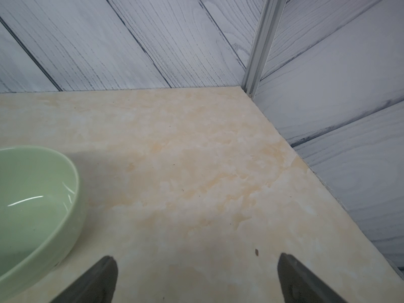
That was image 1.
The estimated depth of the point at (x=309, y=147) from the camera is 327 mm.
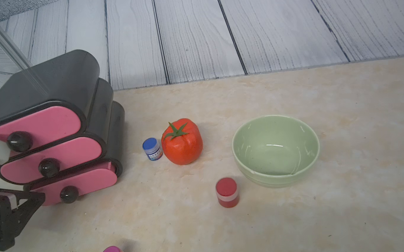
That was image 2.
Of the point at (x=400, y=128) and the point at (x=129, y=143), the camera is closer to the point at (x=400, y=128).
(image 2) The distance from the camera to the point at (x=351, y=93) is 416 mm.
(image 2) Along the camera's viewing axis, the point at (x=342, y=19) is 448 mm out.
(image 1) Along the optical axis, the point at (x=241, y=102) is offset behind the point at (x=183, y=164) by 146 mm.
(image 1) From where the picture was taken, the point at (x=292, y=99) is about 356 mm away.
